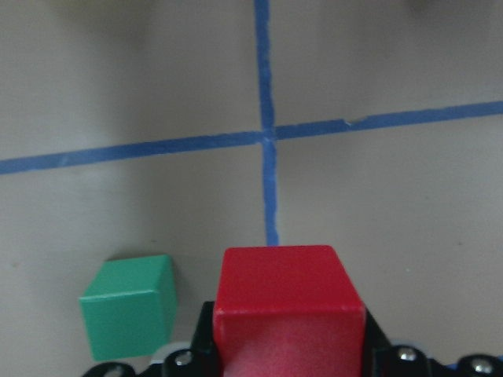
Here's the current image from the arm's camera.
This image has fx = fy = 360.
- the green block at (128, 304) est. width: 6.4 centimetres.
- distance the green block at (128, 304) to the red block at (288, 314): 14.6 centimetres.
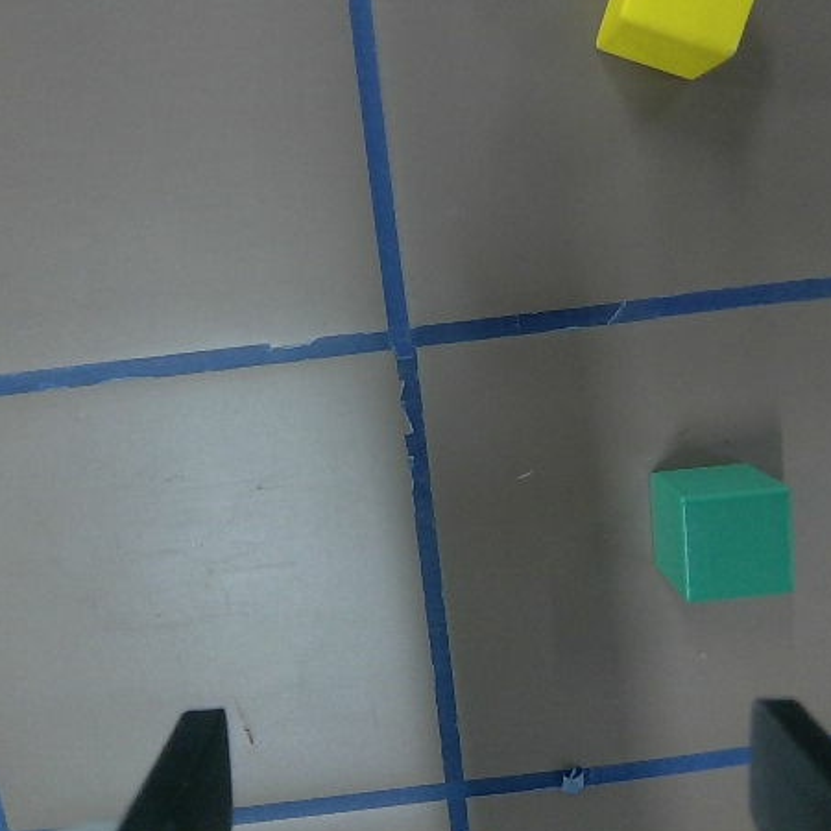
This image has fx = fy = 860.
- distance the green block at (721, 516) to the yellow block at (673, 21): 20.7 centimetres.
